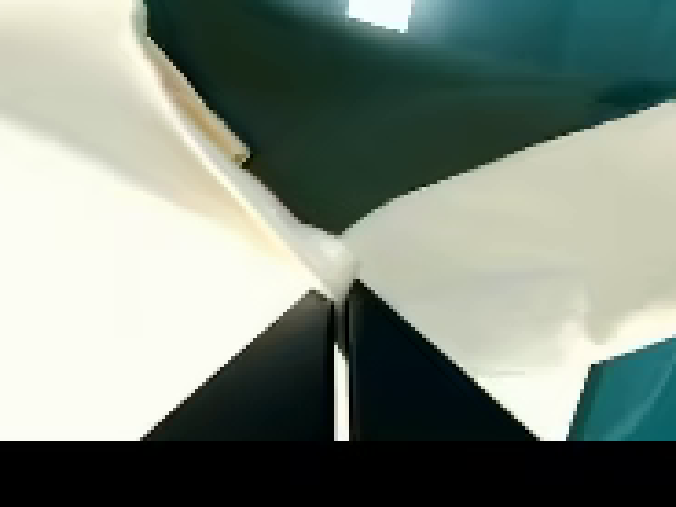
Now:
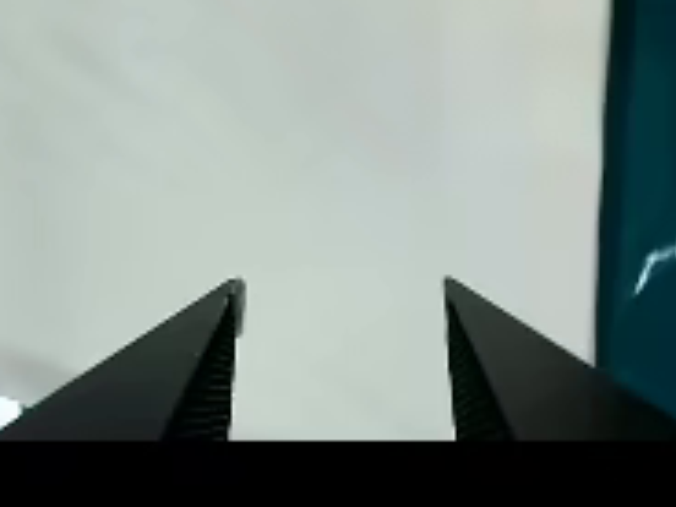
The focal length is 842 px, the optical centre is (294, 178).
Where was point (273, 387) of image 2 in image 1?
out of view
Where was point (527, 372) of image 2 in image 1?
on the gripper
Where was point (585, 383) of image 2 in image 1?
on the gripper
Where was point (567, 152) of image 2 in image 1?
out of view
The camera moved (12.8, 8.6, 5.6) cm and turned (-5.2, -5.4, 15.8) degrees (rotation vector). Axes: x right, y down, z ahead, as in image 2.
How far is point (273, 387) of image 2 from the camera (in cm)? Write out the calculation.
Same point in image 1: out of view, so can't triangulate
Estimated depth ≈ 36.7 cm
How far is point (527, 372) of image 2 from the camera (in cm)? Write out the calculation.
Same point in image 1: it moves with the camera, so can't triangulate
Estimated depth ≈ 12.8 cm
